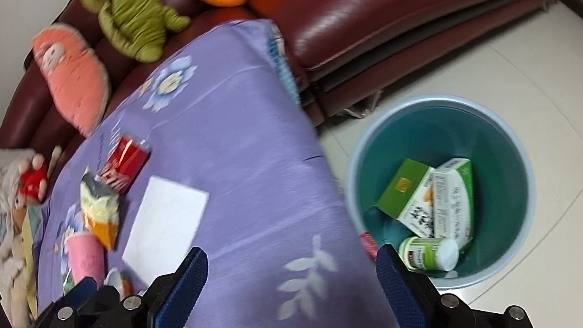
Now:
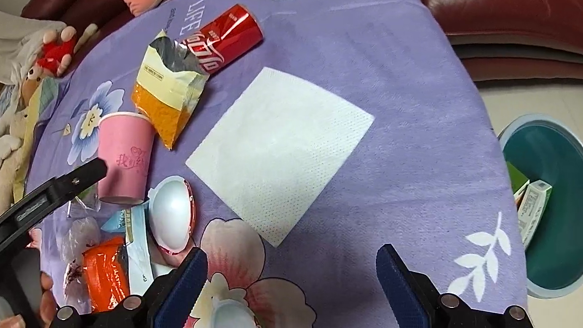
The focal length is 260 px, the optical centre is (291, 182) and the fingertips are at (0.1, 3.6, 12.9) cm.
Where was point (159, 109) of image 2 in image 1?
[96, 226]
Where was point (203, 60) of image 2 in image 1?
[114, 183]
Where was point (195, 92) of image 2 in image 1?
[113, 209]
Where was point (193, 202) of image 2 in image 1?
[127, 283]
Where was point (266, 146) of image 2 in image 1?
[155, 235]
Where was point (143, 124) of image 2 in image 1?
[90, 238]
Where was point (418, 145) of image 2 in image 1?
[240, 203]
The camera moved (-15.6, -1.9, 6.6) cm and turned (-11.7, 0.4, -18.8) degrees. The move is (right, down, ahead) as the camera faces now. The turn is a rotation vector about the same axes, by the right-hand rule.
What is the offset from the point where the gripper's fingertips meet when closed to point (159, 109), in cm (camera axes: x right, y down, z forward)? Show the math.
Match in image 1: (96, 226)
Lens distortion: too large to triangulate
Depth by eye ≈ 23.5 cm
Right of the camera ≈ -13.6 cm
Down from the camera ≈ -7.5 cm
From the fingertips = (right, down, depth) - fingertips = (-13.6, -7.5, 23.5) - (0.1, 3.6, 12.9) = (-13.7, -11.1, 10.6) cm
Would closing now pinch that exact spot? no
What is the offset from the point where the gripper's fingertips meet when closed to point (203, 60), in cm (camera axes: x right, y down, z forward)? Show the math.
Match in image 1: (114, 183)
Lens distortion: too large to triangulate
Depth by eye ≈ 25.0 cm
Right of the camera ≈ -9.6 cm
Down from the camera ≈ -13.3 cm
From the fingertips = (right, down, depth) - fingertips = (-9.6, -13.3, 25.0) - (0.1, 3.6, 12.9) = (-9.7, -16.9, 12.1) cm
Would closing now pinch that exact spot? no
